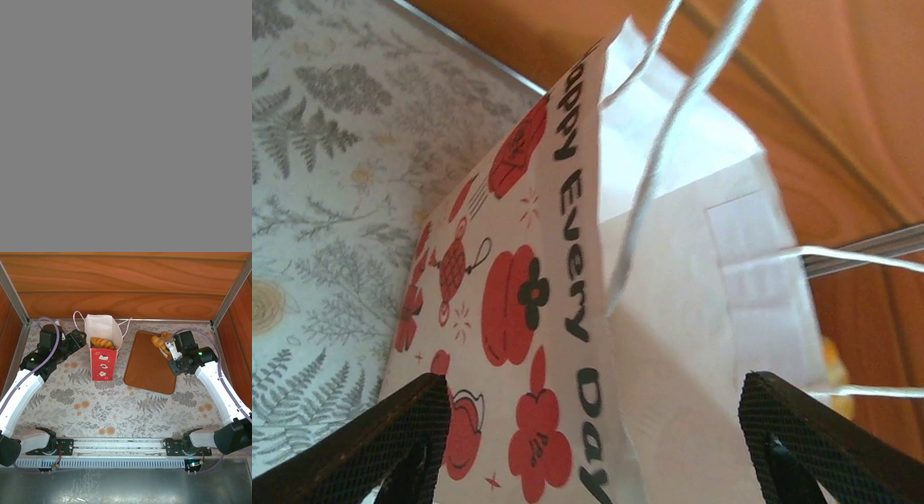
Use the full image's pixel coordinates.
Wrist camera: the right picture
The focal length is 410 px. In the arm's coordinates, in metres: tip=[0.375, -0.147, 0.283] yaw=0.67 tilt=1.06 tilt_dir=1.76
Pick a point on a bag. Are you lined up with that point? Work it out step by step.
Bag: pixel (672, 348)
Where the gripper would land, going straight down: (352, 417)
Error right in the picture ≈ 0.161 m
Error up in the picture ≈ 0.045 m
Picture right, in the arm's axes = (cos(yaw), sin(yaw)) = (cos(0.67), sin(0.67)) = (0.784, 0.621)
Picture up, in the arm's axes = (-sin(yaw), cos(yaw)) = (-0.621, 0.784)
Move = error right × picture right + error up × picture up = 0.161 × (0.784, 0.621) + 0.045 × (-0.621, 0.784) = (0.098, 0.135) m
New position = tip + move = (0.375, -0.147) + (0.098, 0.135) = (0.473, -0.012) m
Distance to move = √(0.098² + 0.135²) = 0.167 m
Lined up (within 0.02 m)? 0.167 ≥ 0.02, so no
